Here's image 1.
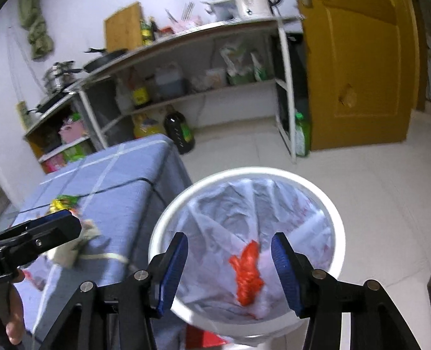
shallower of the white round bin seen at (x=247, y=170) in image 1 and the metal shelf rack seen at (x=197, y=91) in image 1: The white round bin
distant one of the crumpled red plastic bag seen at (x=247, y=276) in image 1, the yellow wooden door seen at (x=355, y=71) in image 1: The yellow wooden door
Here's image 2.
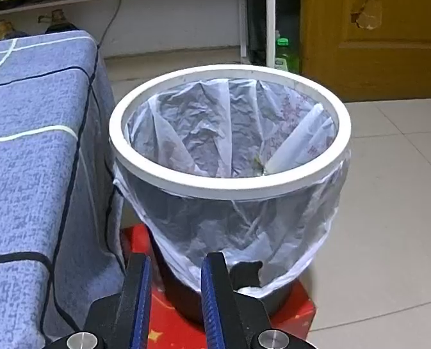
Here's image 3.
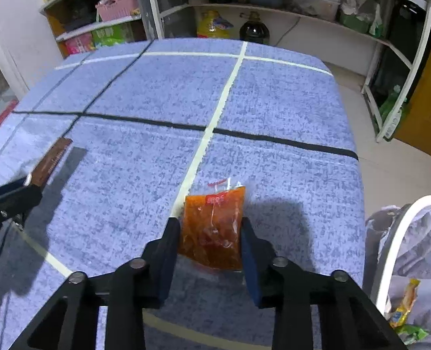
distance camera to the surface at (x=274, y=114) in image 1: 126.5 cm
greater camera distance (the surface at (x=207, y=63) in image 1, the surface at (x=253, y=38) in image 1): The surface at (x=207, y=63) in image 1
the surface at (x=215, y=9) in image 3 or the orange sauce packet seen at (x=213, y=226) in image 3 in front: The orange sauce packet seen at (x=213, y=226) in image 3
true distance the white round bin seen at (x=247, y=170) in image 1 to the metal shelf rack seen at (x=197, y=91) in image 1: 89.2 cm
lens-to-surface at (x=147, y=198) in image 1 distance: 30.8 cm
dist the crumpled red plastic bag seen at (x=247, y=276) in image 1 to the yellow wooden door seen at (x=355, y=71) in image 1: 104.0 cm
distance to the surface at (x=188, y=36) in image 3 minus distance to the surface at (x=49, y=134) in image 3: 73.2 cm
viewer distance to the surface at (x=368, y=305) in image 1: 4.2 cm
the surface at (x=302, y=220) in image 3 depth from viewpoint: 12.8 cm
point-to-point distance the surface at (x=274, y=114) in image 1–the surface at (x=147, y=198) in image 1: 118.4 cm
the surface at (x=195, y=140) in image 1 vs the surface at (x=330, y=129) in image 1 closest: The surface at (x=330, y=129) in image 1
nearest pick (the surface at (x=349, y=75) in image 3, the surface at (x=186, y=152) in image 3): The surface at (x=186, y=152) in image 3
